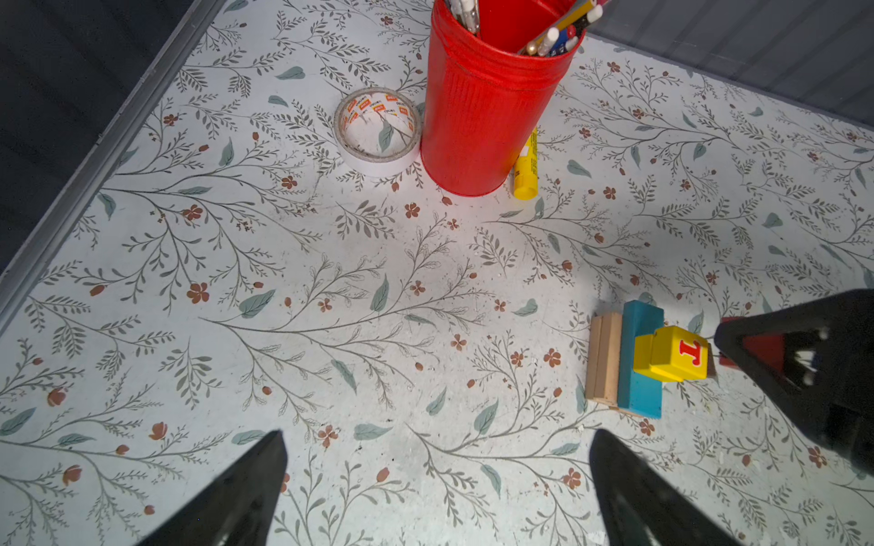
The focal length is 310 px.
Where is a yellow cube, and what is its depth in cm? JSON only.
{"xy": [681, 349], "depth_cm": 22.7}
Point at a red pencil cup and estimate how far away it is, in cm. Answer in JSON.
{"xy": [490, 86], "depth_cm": 21.6}
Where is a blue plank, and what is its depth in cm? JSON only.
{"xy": [638, 399], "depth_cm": 25.2}
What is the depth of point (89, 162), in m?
0.315
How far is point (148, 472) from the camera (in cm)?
23.3
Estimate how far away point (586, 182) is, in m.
0.365
